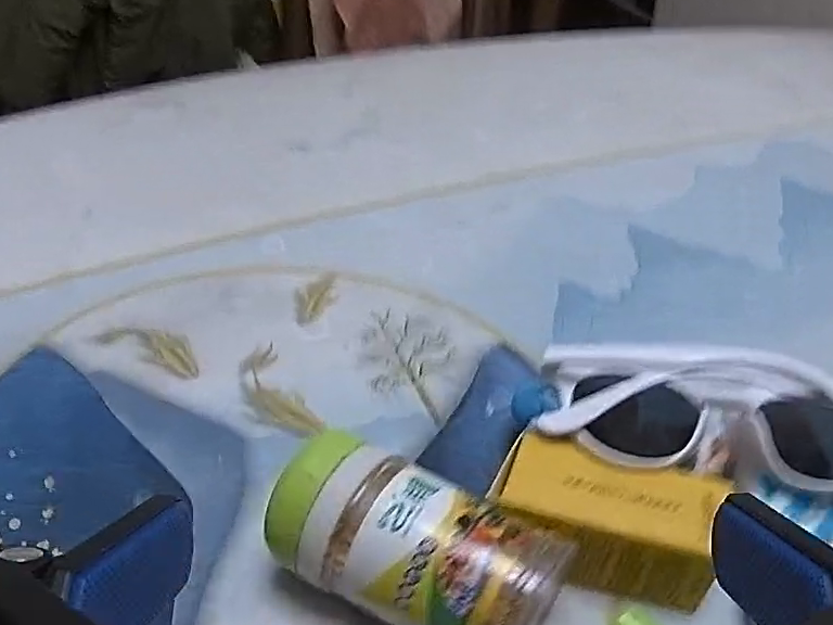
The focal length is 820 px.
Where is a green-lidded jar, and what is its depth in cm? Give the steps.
Position in the image: (362, 522)
Opposite edges: (276, 482), (545, 617)
Span in pixels = √((545 - 276)² + (617 - 482)²) = 301 px
Physical span ≈ 8.3 cm
Depth = focal length · physical span / span in pixels = 820 · 8.3 / 301 = 22.6 cm
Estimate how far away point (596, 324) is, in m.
0.35
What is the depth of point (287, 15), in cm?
105.9
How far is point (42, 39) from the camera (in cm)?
100.0
